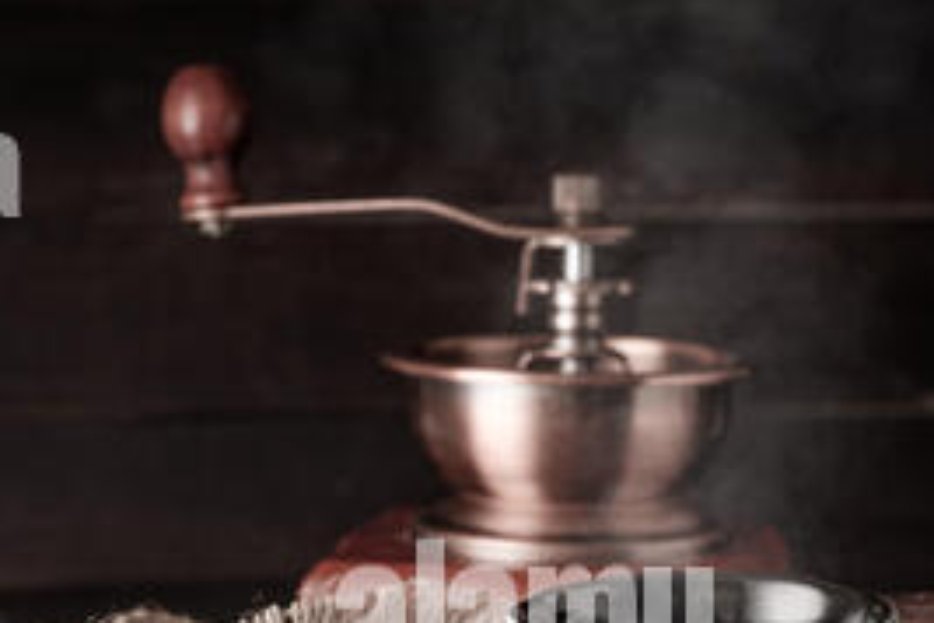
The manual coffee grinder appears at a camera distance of 104.2 centimeters.
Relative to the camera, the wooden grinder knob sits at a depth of 107.3 centimeters.
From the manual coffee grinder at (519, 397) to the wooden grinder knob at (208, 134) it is 11.7 centimeters.
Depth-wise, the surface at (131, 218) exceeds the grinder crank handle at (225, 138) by 36.9 centimeters.
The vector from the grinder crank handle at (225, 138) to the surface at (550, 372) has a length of 11.2 centimeters.
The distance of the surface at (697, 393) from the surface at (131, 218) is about 43.9 centimeters.
